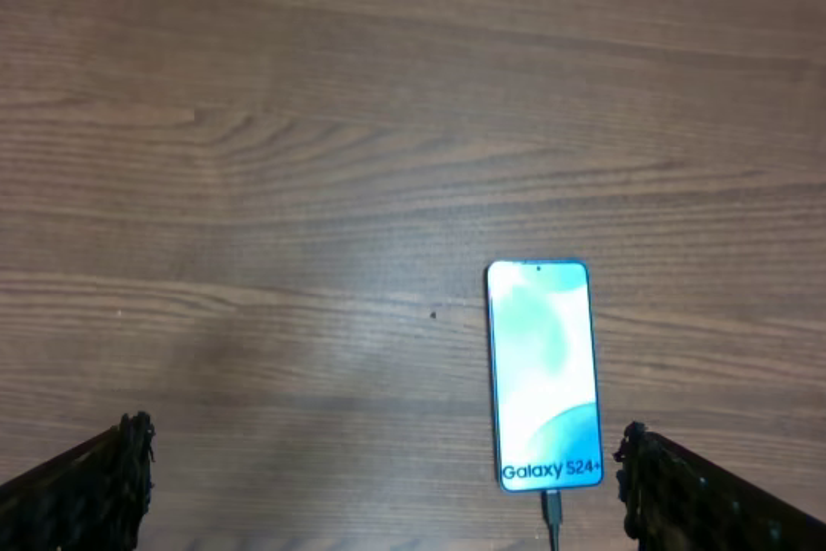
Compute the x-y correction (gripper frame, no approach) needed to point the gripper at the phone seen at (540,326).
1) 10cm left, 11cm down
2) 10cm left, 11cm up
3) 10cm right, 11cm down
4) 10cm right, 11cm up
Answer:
3
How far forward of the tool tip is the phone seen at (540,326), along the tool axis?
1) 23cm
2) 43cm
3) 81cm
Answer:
1
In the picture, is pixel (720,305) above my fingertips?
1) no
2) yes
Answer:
2
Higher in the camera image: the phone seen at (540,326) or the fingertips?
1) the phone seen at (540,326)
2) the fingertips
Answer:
1
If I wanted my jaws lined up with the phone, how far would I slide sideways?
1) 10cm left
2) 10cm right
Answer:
2
